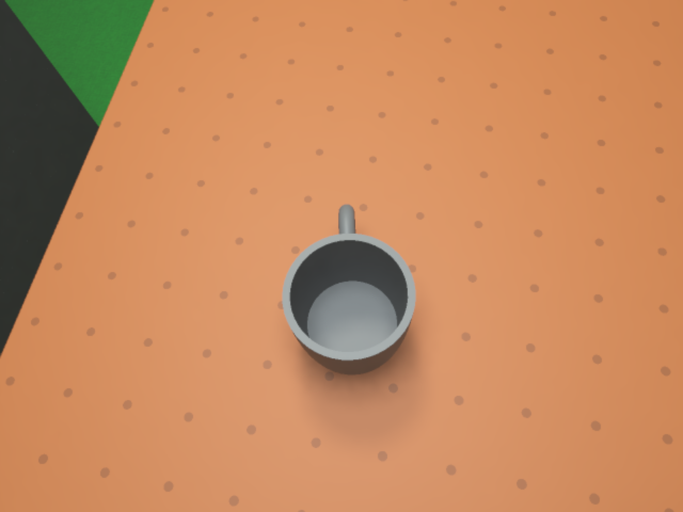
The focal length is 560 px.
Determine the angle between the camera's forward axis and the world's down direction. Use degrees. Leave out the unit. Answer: 23
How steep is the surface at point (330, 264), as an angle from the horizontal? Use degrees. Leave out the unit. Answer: 87
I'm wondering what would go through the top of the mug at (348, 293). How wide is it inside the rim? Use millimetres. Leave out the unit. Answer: 65
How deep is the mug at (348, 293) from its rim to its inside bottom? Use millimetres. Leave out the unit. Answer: 58
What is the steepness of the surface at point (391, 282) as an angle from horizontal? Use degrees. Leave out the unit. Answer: 86
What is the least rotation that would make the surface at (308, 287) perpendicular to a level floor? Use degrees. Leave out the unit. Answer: 4
